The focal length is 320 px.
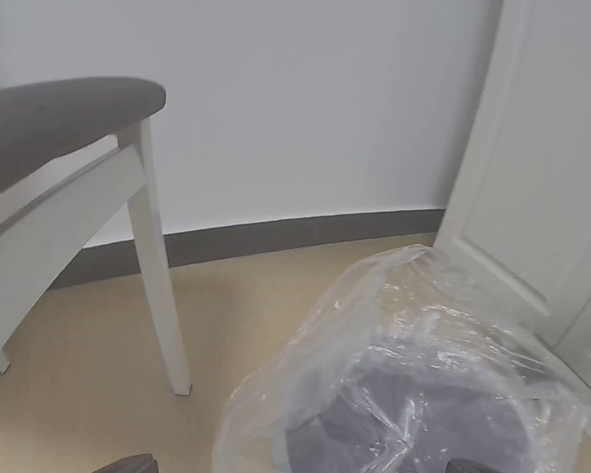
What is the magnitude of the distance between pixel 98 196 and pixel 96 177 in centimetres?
1.4

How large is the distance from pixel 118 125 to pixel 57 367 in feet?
1.667

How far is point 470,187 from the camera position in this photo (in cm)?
69.8

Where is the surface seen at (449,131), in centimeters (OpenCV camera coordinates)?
(46.4, -33.6, 93.1)

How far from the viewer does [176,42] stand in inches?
21.96

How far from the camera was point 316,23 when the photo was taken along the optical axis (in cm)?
64.2

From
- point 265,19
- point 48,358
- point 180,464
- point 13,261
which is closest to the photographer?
point 13,261

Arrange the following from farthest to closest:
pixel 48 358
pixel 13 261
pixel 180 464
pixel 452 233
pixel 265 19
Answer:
pixel 452 233
pixel 265 19
pixel 48 358
pixel 180 464
pixel 13 261

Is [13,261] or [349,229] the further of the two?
[349,229]

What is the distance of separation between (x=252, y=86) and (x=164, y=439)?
671 millimetres

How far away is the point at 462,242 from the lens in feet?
2.391

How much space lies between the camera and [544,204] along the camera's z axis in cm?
53.4

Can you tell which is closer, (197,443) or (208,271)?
(197,443)

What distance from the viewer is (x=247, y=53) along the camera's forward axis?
62.1cm

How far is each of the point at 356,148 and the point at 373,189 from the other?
14.5 cm

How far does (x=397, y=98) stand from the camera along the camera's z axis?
0.806 metres

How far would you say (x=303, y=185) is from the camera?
825mm

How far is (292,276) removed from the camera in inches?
30.79

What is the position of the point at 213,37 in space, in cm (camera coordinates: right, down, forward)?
(-15.5, -39.1, 58.1)

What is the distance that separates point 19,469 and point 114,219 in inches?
20.27

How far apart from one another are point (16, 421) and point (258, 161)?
27.58 inches

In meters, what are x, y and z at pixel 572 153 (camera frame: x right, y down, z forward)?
(0.495, -0.176, 0.472)
